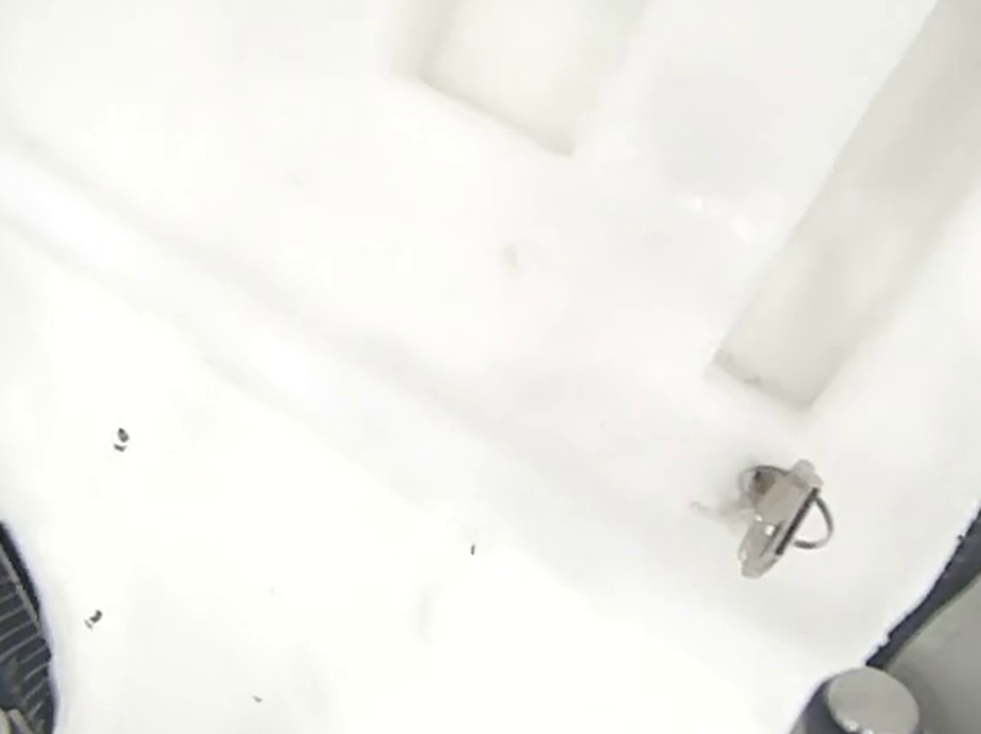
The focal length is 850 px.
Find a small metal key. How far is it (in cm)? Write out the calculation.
Position in the image: (786, 507)
Opposite edges: (776, 465), (787, 554)
Span in pixels = √((787 − 776)² + (554 − 465)²) = 90 px
Real span ≈ 1.9 cm
Depth = focal length × real span / span in pixels = 850 × 1.9 / 90 = 17.9 cm
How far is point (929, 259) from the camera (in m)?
0.154
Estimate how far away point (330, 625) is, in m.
0.286
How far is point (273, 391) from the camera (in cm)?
26.2
